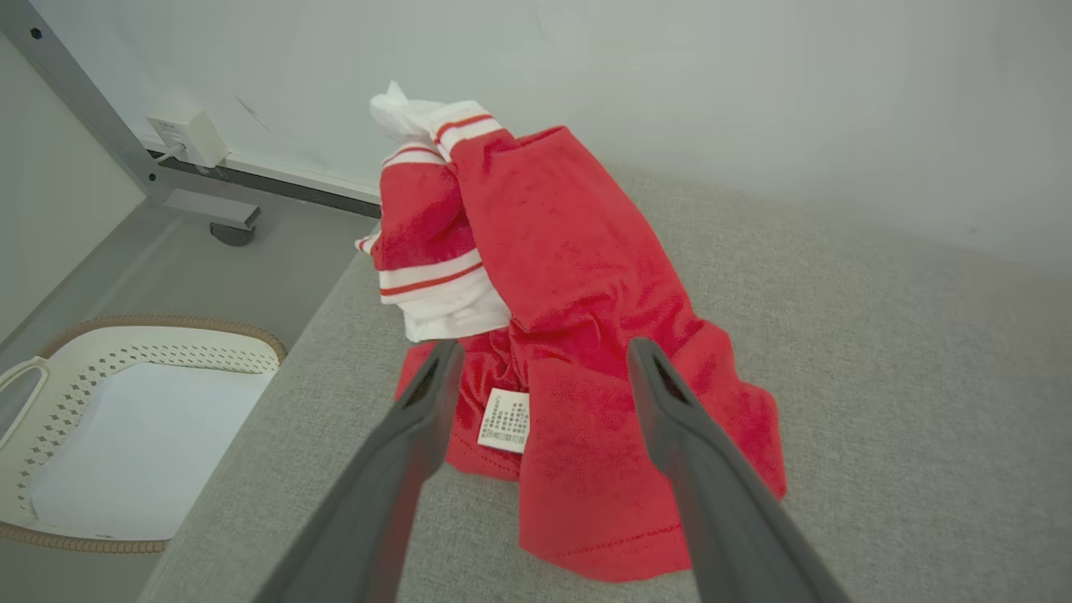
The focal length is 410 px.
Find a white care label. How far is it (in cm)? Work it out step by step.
Location: (504, 421)
Edges: (500, 449), (512, 391)
Apparent size = sqrt((512 - 500)^2 + (449 - 391)^2) = 59 px
Real size: about 2.2 cm
Depth = focal length * real size / apparent size = 410 * 2.2 / 59 = 15.3 cm
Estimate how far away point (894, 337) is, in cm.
20.8
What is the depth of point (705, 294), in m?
0.223
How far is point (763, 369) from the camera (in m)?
0.196
